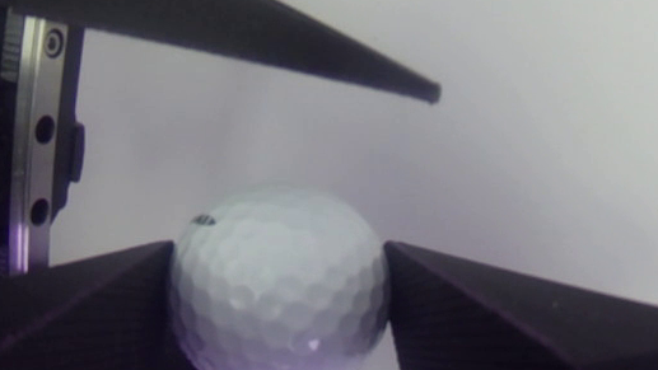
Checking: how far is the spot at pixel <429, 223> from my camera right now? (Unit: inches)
approximately 9.5 inches
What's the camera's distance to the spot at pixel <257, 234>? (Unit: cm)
approximately 11.7 centimeters
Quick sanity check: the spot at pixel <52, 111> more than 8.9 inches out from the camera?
no
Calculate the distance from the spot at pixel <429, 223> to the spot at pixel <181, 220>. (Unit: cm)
approximately 18.6 centimeters
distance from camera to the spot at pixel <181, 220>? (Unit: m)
approximately 0.368 meters
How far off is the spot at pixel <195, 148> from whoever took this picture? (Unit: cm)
approximately 36.3 centimeters
